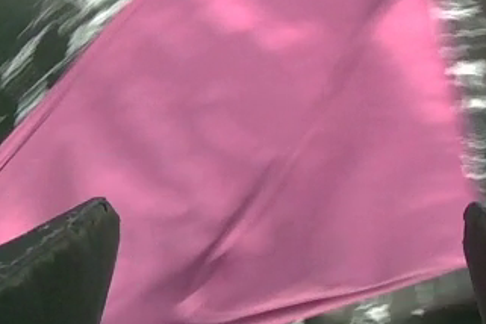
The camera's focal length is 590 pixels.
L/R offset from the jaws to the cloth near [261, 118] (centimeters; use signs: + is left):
2.5
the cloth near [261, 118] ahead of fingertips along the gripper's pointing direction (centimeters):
17.0
